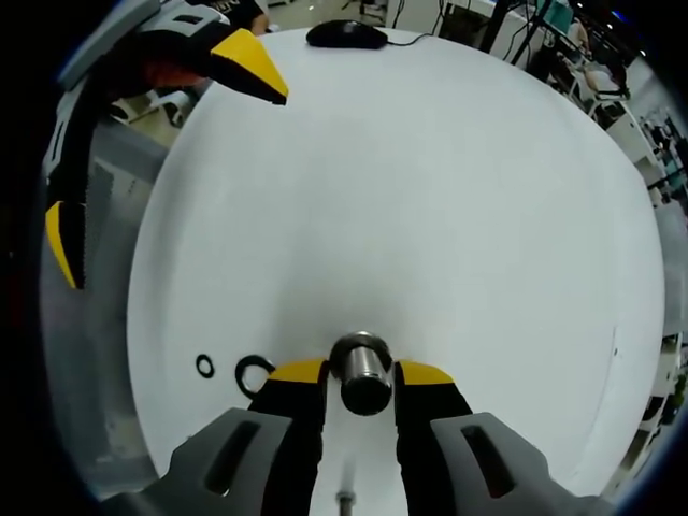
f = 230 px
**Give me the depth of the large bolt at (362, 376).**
3 in.

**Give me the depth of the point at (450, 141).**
6 in.

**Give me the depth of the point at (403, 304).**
5 in.

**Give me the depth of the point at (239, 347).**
5 in.

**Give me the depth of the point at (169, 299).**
6 in.

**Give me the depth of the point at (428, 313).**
5 in.

